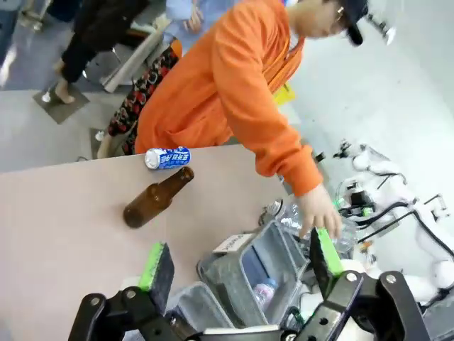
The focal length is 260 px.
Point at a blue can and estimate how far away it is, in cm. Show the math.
Location: (167, 157)
Opposite edges: (167, 149), (167, 169)
Size in pixels = 169 - 149 = 20 px
Real size ≈ 5.2 cm
Distance = focal length × real size / size in pixels = 260 × 5.2 / 20 = 67.6 cm
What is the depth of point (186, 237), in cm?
60.9
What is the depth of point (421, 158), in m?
2.667
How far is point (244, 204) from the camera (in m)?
0.889
